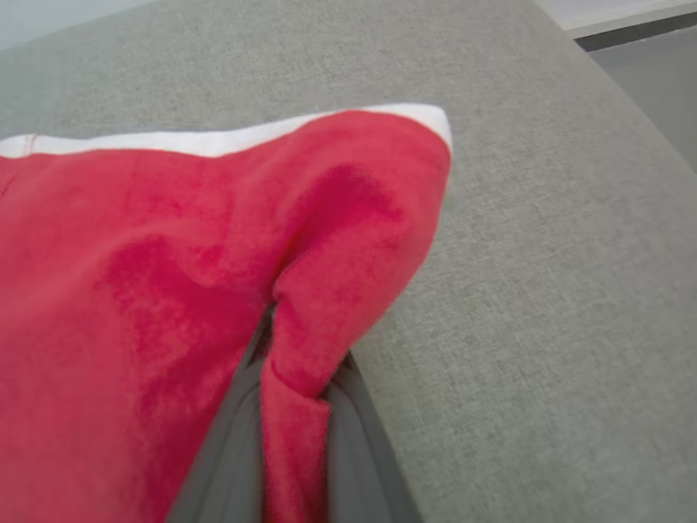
Along the camera's viewing axis, the floor near (x=695, y=87) is 68.7 cm out.
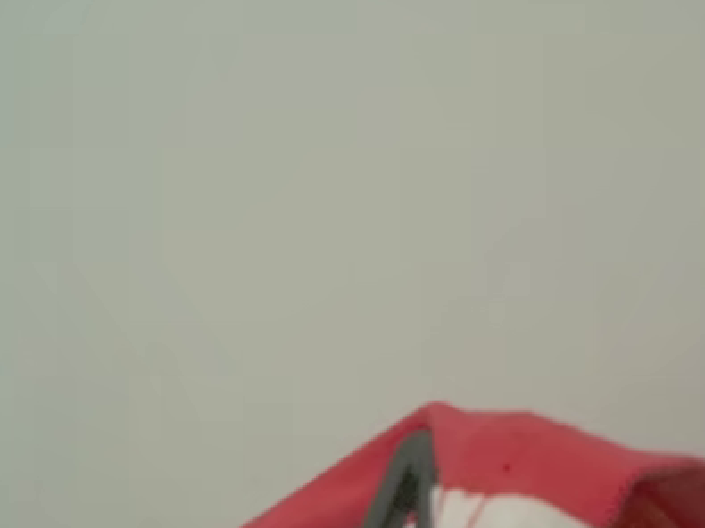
Along the camera's viewing axis, pixel (x=482, y=52) is 32.9 cm out.
